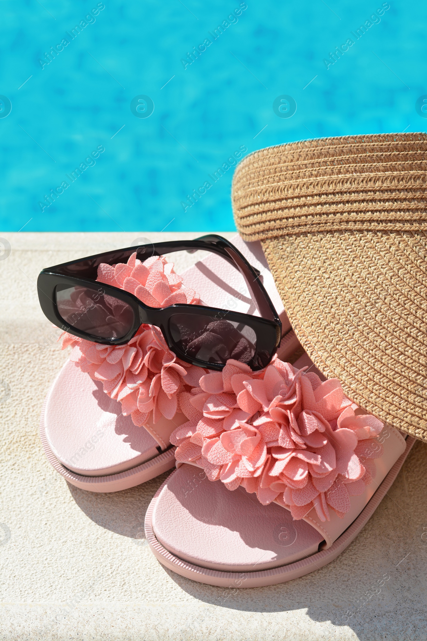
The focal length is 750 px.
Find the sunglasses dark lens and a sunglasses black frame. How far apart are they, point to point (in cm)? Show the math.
Sunglasses dark lens: at (212, 338), depth ~ 43.8 cm
Sunglasses black frame: at (164, 315), depth ~ 43.5 cm
Offset in the image plane ~ 3.1 cm
Depth offset = 43.8 - 43.5 = 0.3 cm
Straight-line distance = sqrt(offset in the image plane**2 + depth offset**2) = sqrt(3.1**2 + 0.3**2) = 3.1 cm
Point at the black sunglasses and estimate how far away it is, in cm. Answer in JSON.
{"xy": [173, 320], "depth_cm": 43.7}
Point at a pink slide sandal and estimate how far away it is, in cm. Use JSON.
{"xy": [276, 526], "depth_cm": 42.6}
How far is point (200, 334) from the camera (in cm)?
43.6
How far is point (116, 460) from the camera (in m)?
0.446
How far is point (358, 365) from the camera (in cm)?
41.7
